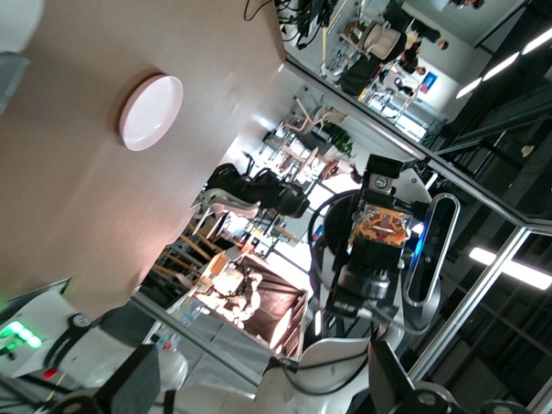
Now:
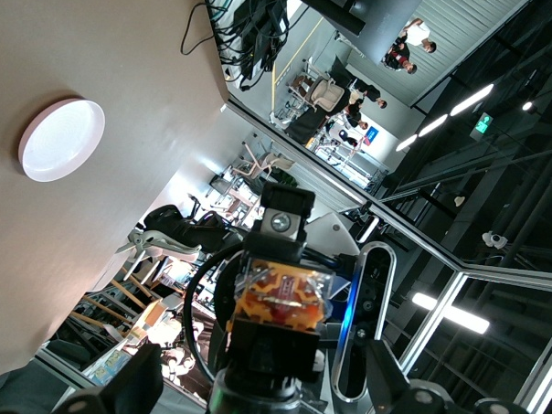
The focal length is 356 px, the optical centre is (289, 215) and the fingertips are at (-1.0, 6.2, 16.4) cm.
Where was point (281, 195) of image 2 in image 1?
[380, 164]
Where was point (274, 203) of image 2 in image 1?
[376, 169]
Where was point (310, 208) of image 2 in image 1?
[398, 172]
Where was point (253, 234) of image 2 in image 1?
[367, 190]
